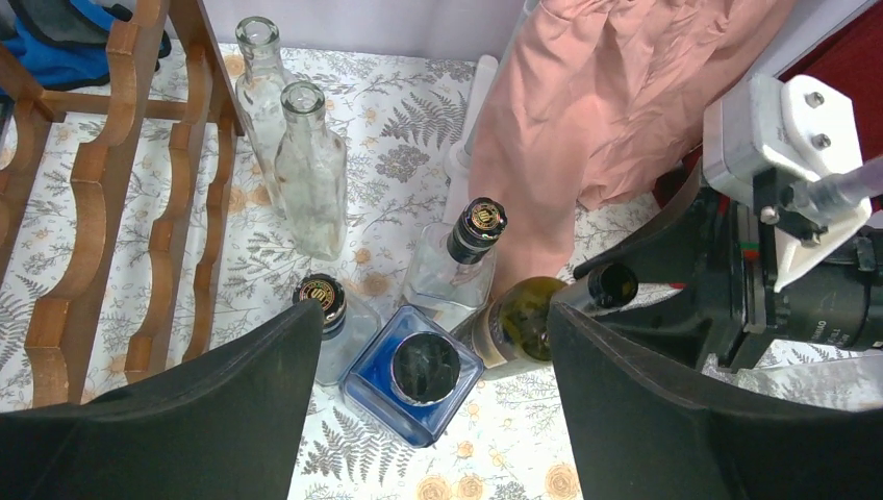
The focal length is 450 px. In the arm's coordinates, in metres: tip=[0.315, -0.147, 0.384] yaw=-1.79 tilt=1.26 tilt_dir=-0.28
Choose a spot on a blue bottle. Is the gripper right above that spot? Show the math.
Blue bottle: pixel (412, 377)
Going straight down, the gripper lands at: (410, 347)
Error right in the picture ≈ 0.002 m
Error up in the picture ≈ -0.014 m
Picture right, in the arm's axes = (cos(yaw), sin(yaw)) = (cos(-1.79), sin(-1.79)) = (-0.217, -0.976)
Picture up, in the arm's axes = (-sin(yaw), cos(yaw)) = (0.976, -0.217)
Move = error right × picture right + error up × picture up = 0.002 × (-0.217, -0.976) + (-0.014) × (0.976, -0.217) = (-0.014, 0.001) m
Target = tip + move = (0.315, -0.147) + (-0.014, 0.001) = (0.301, -0.146) m
Length of the move = √((-0.014)² + 0.001²) = 0.014 m
Lined up (within 0.02 m)? 0.014 < 0.02, so yes
